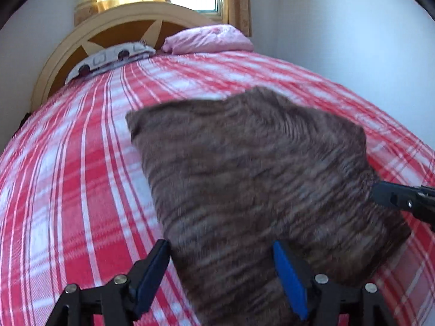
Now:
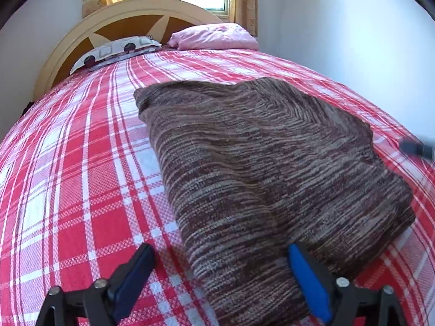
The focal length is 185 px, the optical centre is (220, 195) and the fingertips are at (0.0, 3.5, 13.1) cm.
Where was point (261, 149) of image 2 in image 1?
[250, 175]
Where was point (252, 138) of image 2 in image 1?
[241, 164]
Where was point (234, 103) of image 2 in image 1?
[224, 122]
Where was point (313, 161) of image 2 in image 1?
[302, 185]
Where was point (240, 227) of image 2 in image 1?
[226, 262]
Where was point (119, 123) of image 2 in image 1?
[114, 145]
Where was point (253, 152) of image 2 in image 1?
[242, 179]
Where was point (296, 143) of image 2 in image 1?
[285, 165]
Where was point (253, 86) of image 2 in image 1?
[244, 100]
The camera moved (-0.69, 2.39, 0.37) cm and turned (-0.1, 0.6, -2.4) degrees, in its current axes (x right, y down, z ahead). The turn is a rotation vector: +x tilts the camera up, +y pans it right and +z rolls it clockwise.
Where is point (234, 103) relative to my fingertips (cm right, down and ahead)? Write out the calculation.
In image 1: (224, 122)
Lens distortion: too large to triangulate
Depth by eye ≈ 19.4 cm
Right of the camera ≈ 1.7 cm
Down from the camera ≈ -10.7 cm
Offset = (right, down, depth) − fingertips = (1.7, -10.7, 19.4) − (0.0, 3.5, 13.1) = (1.7, -14.2, 6.3) cm
Between the fingers? no
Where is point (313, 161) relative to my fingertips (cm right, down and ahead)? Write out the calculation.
In image 1: (302, 185)
Lens distortion: too large to triangulate
Depth by eye ≈ 13.9 cm
Right of the camera ≈ 7.8 cm
Down from the camera ≈ -2.9 cm
Offset = (right, down, depth) − fingertips = (7.8, -2.9, 13.9) − (0.0, 3.5, 13.1) = (7.8, -6.4, 0.8) cm
Between the fingers? no
